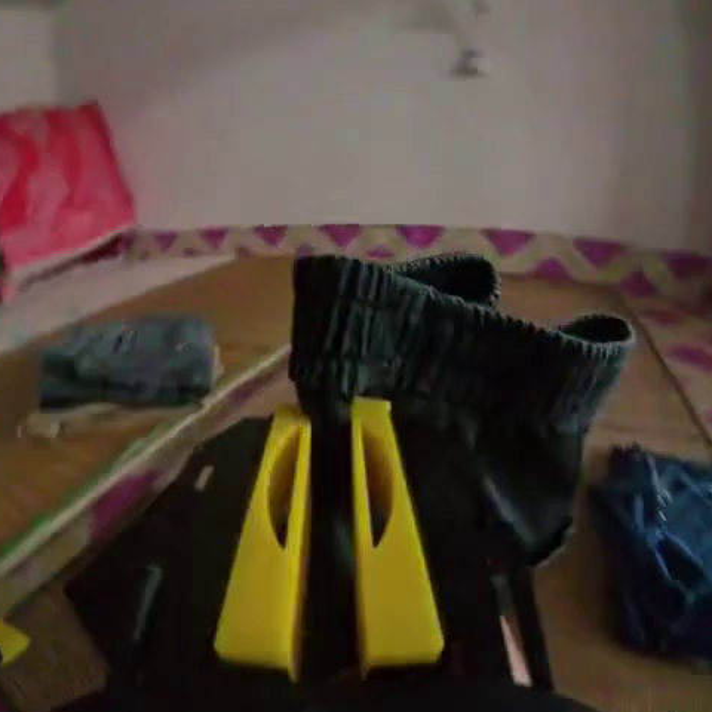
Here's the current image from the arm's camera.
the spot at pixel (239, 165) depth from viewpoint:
2.19 meters
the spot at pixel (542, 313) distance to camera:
1.37 meters
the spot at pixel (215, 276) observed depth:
1.92 meters
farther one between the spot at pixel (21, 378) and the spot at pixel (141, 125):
the spot at pixel (141, 125)
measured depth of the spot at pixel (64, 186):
2.13 meters
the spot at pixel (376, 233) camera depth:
2.10 meters
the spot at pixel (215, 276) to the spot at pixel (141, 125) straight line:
1.33 meters
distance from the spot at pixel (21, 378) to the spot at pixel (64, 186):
1.80 meters
